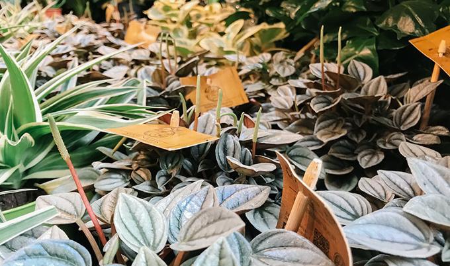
What's the overall length of the rosette of leaves near (x=351, y=121)? Roughly is fine. Say it as you would aloud. Answer: Seven inches.
The glossy leaf near (x=392, y=233) or the rosette of leaves near (x=351, y=121): which one is nearer the camera? Answer: The glossy leaf.
how far away is the bamboo plant tag near (x=163, y=135) from the camera in this shot
Roughly is fine. Say it as you would aloud. Answer: Eighteen inches.
Can you measure the bamboo plant tag near (x=163, y=135) to the pointed stake on tag near (x=433, y=92)? Roughly is fine. Say it as you would aloud. Answer: Ten inches.
what is distance between the glossy leaf near (x=392, y=233) and the blank wooden tag near (x=213, y=87)
Roughly is fine. Say it as you would aloud. Answer: Thirteen inches.
The blank wooden tag near (x=213, y=87) or the pointed stake on tag near (x=433, y=92), farther from camera? Answer: The blank wooden tag.
